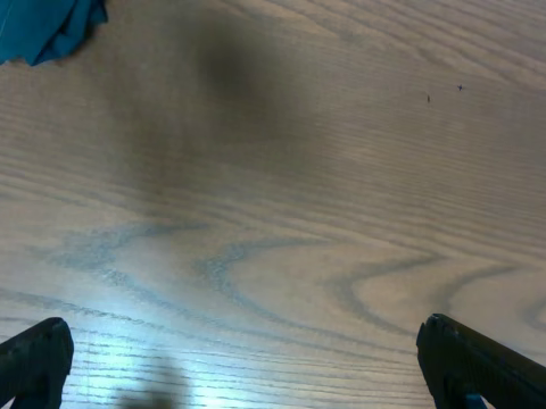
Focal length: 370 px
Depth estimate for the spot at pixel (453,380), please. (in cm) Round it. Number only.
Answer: 9
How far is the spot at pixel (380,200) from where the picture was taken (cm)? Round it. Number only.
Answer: 33
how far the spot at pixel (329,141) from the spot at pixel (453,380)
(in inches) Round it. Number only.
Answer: 10
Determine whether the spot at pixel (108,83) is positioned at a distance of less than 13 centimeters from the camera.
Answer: No
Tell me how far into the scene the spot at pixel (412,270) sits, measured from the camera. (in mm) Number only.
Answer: 335
